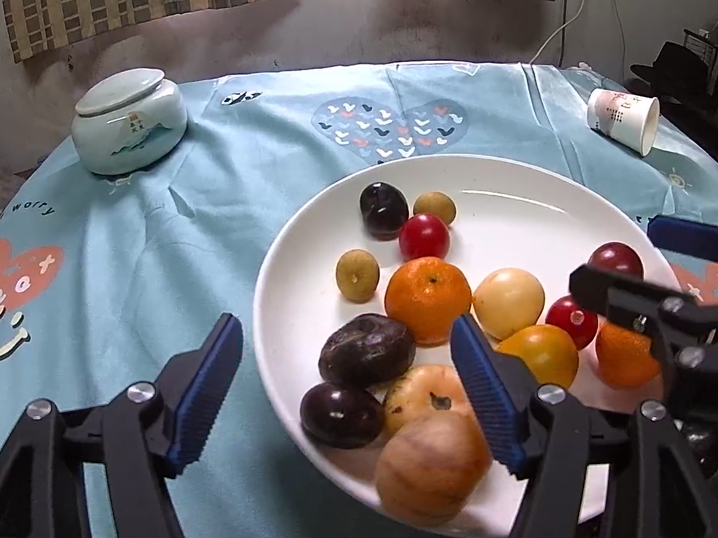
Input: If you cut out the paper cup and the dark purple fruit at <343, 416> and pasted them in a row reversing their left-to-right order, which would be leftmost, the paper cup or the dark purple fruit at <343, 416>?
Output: the paper cup
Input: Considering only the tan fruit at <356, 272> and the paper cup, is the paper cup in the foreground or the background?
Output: the background
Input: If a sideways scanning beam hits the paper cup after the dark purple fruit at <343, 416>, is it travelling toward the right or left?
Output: right
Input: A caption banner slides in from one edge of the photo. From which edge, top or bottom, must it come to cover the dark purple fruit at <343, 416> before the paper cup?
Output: bottom
